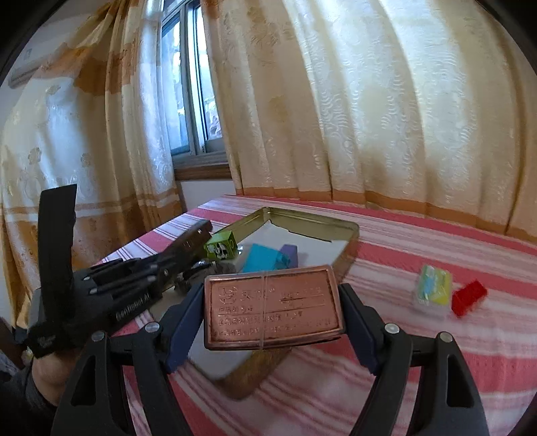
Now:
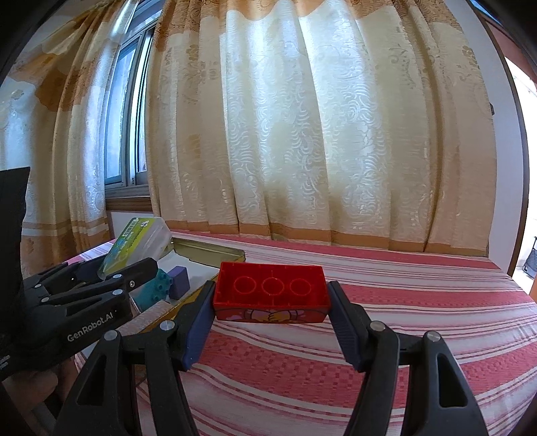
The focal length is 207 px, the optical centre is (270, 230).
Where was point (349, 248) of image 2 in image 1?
[442, 222]
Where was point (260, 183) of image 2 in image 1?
[356, 149]
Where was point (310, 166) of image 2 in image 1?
[409, 135]
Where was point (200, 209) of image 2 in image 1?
[289, 175]
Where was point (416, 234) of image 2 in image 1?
[500, 214]
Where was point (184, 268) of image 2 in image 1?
[295, 247]
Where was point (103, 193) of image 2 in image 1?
[171, 164]
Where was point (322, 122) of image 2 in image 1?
[415, 88]
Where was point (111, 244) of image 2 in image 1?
[192, 216]
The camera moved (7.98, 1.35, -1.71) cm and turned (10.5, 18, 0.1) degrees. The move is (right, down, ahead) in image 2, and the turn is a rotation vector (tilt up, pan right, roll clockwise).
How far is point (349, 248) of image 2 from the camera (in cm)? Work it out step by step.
Same point in image 1: (442, 222)
Lens distortion: too large to triangulate
Estimated depth: about 48.3 cm
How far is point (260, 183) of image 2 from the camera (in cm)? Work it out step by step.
Same point in image 1: (356, 149)
Lens distortion: too large to triangulate
Estimated depth: about 50.9 cm
